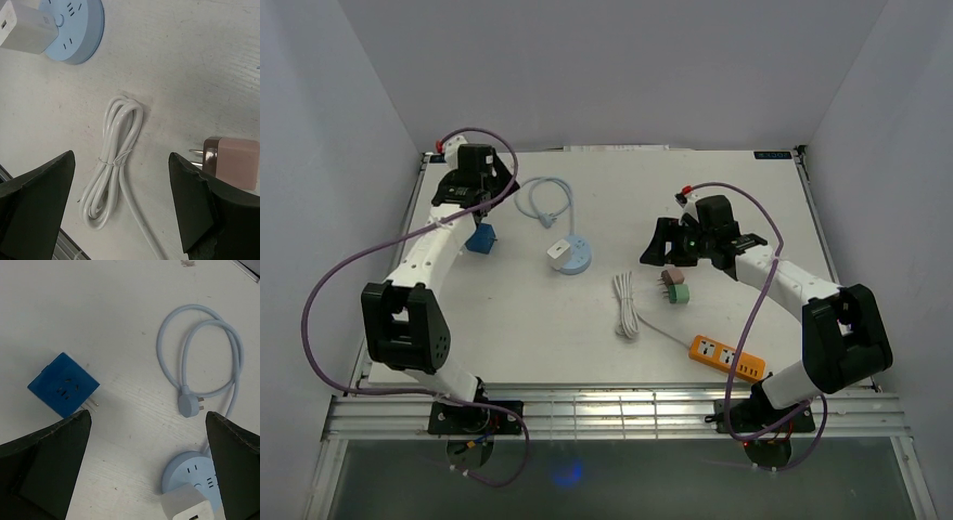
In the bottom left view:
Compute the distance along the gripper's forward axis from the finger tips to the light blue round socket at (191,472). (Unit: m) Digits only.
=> 0.029
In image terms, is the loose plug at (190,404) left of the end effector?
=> no
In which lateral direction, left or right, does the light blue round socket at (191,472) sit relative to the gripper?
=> right
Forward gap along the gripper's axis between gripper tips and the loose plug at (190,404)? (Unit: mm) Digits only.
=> 110
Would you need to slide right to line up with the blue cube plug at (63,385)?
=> no
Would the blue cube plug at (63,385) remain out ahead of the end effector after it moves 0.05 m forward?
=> yes
